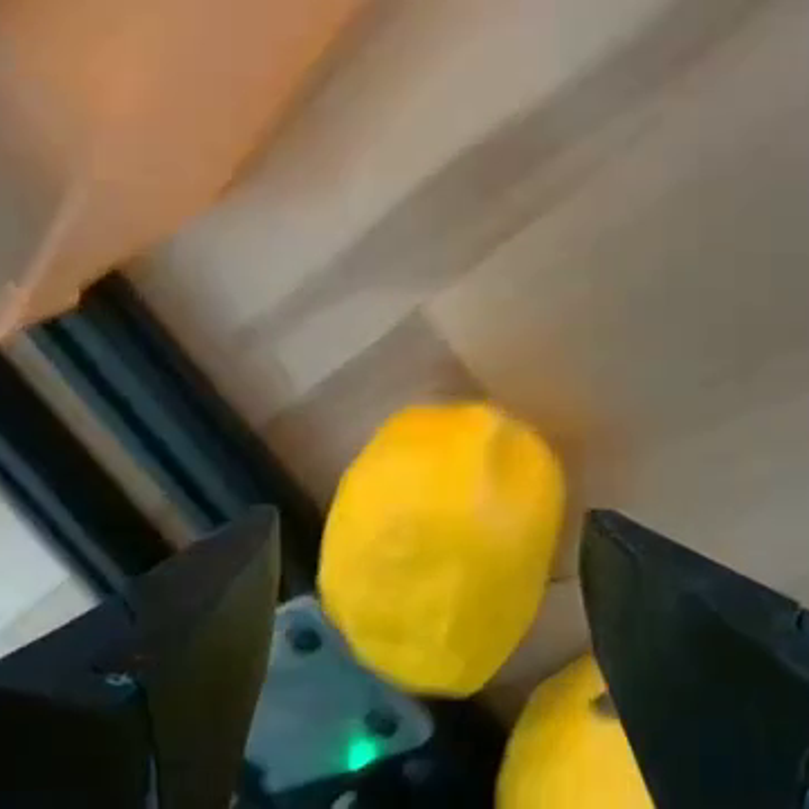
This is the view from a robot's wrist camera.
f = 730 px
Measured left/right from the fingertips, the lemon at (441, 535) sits 8mm right.
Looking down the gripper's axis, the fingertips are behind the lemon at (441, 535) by 25mm.
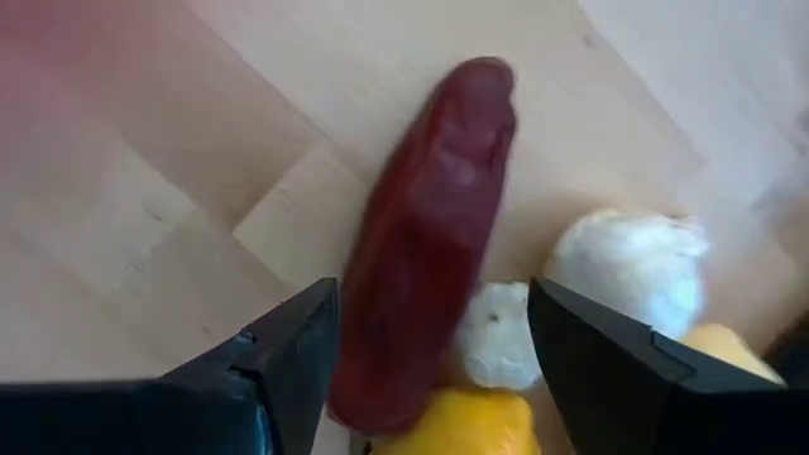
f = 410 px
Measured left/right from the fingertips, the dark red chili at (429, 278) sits 3mm left.
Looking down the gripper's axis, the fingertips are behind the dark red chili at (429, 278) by 11mm.
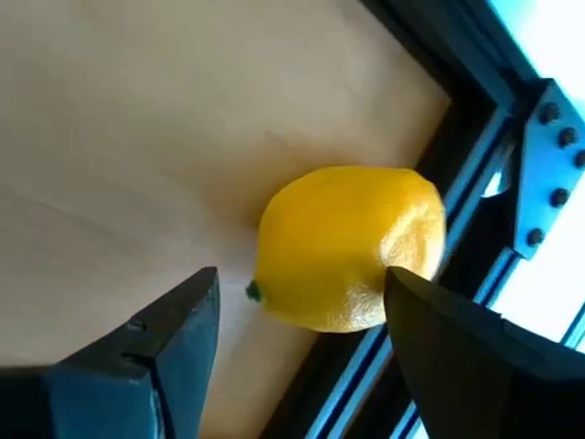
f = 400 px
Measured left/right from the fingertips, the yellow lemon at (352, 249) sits 13mm right.
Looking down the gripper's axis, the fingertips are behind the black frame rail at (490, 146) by 57mm.
